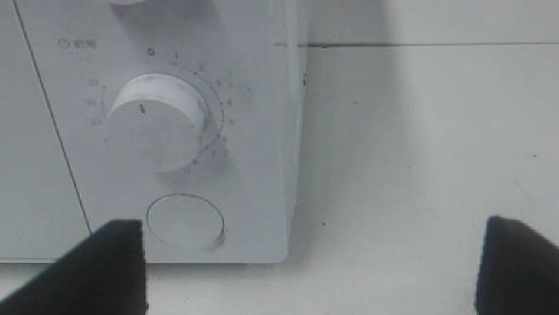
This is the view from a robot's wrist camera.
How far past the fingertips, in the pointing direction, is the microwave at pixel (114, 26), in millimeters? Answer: approx. 122 mm
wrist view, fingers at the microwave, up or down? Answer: up
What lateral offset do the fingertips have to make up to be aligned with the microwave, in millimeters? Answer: 70 mm to the left
